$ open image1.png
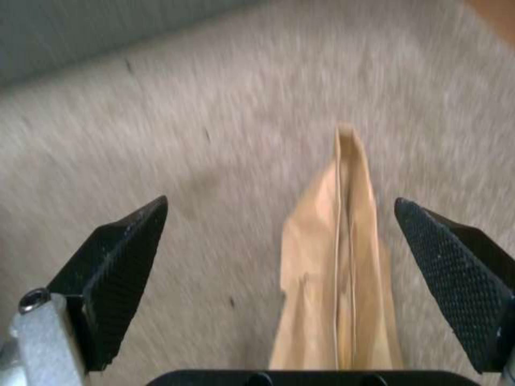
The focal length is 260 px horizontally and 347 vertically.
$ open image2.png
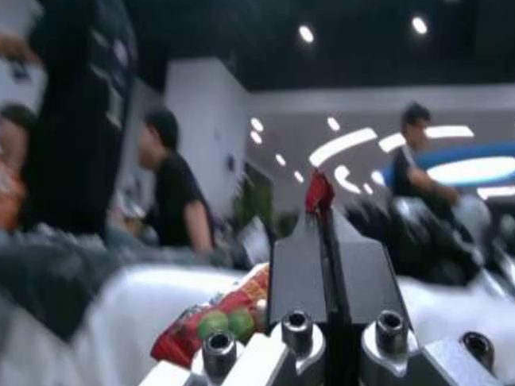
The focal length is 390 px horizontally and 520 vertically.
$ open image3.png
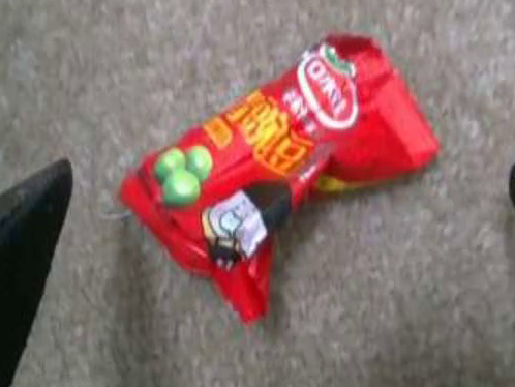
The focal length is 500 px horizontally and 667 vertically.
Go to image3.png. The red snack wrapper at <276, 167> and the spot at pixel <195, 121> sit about 3.0 centimetres from each other.
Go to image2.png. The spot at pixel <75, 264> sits 51.7 centimetres from the camera.
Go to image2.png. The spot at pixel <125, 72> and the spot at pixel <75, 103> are 20.3 centimetres apart.
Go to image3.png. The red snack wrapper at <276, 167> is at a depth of 13.0 centimetres.
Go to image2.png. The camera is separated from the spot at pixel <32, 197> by 128.2 centimetres.
